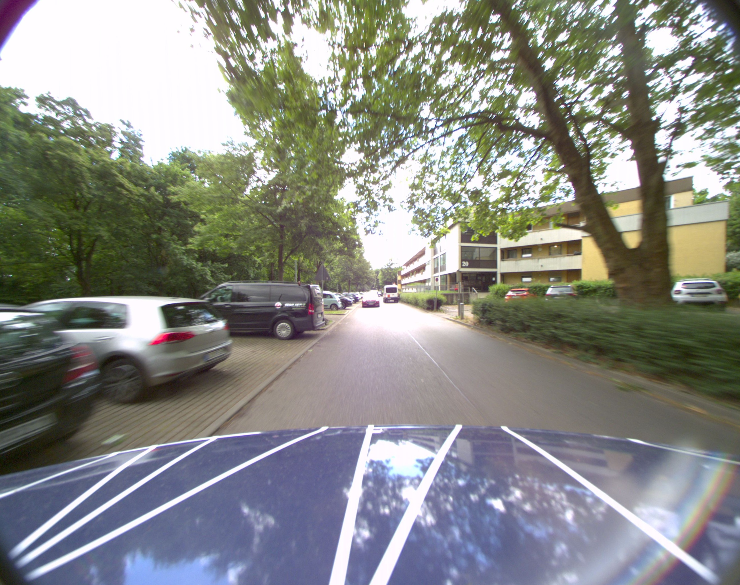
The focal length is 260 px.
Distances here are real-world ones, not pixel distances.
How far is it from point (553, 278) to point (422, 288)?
45.3ft

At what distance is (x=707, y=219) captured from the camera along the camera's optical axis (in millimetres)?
18021

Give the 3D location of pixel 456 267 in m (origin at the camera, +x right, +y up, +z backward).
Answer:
(9.46, 3.09, -28.99)

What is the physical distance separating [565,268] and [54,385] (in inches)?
1233

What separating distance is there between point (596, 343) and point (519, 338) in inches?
113

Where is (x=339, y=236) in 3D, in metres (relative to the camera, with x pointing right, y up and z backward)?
(-1.43, 2.61, -11.44)

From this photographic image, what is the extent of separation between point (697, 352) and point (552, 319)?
2.81m

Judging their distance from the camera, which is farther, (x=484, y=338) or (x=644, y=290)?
(x=484, y=338)

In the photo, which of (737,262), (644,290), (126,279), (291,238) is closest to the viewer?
(644,290)

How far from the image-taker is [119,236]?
17.3 metres

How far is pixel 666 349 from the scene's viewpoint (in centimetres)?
344

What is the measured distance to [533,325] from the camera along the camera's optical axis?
21.6ft

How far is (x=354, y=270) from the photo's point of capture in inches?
1755

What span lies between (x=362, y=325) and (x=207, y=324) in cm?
917

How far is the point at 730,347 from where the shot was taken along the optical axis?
9.81ft

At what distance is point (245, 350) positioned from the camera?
7484mm

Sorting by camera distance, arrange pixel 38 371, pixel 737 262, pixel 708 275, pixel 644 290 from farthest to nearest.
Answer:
pixel 737 262, pixel 708 275, pixel 644 290, pixel 38 371

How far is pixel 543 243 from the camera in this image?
1076 inches

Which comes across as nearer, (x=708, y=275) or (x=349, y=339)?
(x=349, y=339)

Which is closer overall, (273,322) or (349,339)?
(273,322)

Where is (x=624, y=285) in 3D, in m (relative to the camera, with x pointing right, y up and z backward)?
(5.75, 0.22, -5.90)

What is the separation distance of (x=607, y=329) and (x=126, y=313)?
7364 mm

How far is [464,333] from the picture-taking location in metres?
9.79
